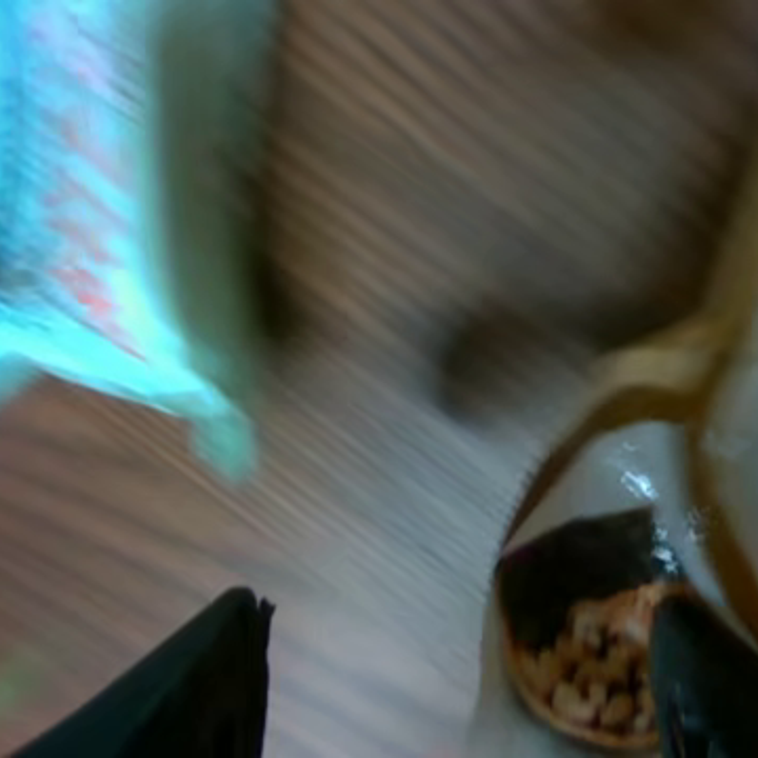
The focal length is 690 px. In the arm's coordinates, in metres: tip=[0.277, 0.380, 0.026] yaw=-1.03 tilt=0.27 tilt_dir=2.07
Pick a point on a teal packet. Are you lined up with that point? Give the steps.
Teal packet: at (45, 125)
Spot straight below the gripper: (525, 499)
Gap right in the picture ≈ -0.066 m
Gap up in the picture ≈ 0.064 m
Picture right, in the arm's axes = (cos(yaw), sin(yaw)) = (cos(-1.03), sin(-1.03)) = (0.515, -0.857)
Picture up, in the arm's axes = (-sin(yaw), cos(yaw)) = (0.857, 0.515)
Move = gap right × picture right + gap up × picture up = -0.066 × (0.515, -0.857) + 0.064 × (0.857, 0.515) = (0.021, 0.090) m
Target = tip + move = (0.277, 0.380) + (0.021, 0.090) = (0.298, 0.470) m
Distance to move = √(0.021² + 0.090²) = 0.092 m
Lined up (within 0.02 m)? 0.092 ≥ 0.02, so no
